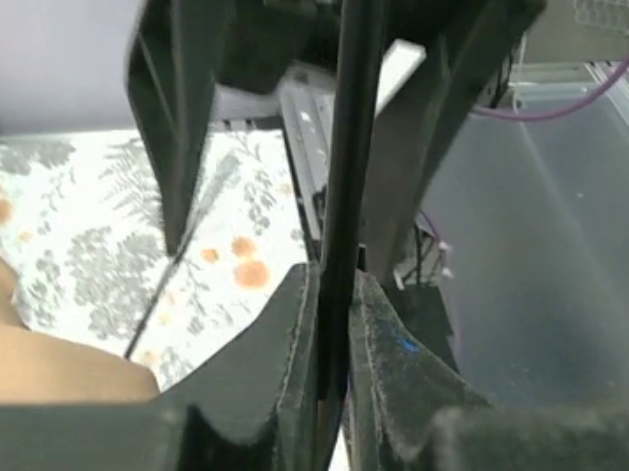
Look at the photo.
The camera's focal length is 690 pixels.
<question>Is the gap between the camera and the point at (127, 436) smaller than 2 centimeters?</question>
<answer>No</answer>
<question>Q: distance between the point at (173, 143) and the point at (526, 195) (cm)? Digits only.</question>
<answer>72.0</answer>
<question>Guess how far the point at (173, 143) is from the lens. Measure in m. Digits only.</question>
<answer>0.236</answer>
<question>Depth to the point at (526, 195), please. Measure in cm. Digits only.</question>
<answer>88.0</answer>
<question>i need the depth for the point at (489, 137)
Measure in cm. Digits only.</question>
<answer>94.5</answer>
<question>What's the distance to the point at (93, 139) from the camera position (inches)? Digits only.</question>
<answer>34.5</answer>
